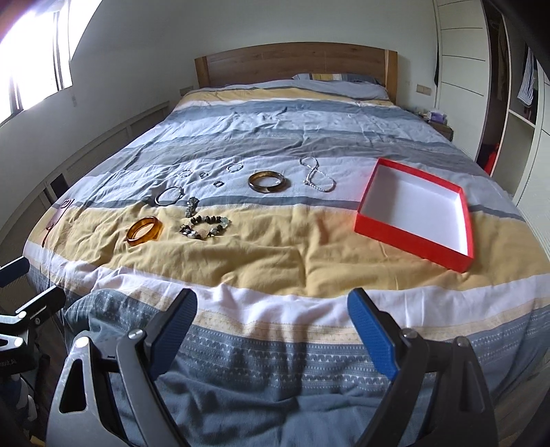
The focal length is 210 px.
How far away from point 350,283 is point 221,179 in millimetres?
353

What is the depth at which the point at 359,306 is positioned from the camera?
91mm

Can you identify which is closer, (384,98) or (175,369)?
(175,369)

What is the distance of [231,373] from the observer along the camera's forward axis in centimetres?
17.7

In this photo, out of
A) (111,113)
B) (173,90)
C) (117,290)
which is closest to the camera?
(117,290)

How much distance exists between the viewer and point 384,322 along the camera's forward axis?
74mm

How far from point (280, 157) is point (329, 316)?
16.39 inches

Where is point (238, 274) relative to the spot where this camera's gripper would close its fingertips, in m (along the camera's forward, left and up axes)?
(0.139, 0.044, -0.020)

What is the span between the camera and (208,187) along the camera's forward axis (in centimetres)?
43.6

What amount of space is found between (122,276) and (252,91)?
1.537m

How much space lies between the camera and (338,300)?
21.5cm

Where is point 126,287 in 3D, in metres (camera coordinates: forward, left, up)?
(0.240, 0.206, -0.080)

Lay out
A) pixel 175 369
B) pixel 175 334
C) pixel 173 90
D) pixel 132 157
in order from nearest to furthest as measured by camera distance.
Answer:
pixel 175 334
pixel 175 369
pixel 132 157
pixel 173 90

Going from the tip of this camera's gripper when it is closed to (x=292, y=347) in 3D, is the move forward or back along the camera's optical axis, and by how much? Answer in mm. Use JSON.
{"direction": "forward", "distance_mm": 59}

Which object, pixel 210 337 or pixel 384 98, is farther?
pixel 384 98

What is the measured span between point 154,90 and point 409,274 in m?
2.432

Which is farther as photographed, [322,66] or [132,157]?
[322,66]

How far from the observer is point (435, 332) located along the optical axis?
166 mm

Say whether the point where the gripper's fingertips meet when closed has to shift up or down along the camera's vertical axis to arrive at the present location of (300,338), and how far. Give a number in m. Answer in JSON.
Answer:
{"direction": "down", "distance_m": 0.071}

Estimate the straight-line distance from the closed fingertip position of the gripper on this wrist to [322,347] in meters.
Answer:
0.108

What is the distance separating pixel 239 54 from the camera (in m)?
1.406

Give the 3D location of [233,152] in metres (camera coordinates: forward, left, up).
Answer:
(0.557, 0.106, 0.220)

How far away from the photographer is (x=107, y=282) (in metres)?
0.264

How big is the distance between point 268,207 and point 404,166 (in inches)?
11.76

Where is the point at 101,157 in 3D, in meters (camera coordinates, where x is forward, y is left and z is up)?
(1.184, 1.341, 0.585)

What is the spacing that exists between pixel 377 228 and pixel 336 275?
0.097 m

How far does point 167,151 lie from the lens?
650mm
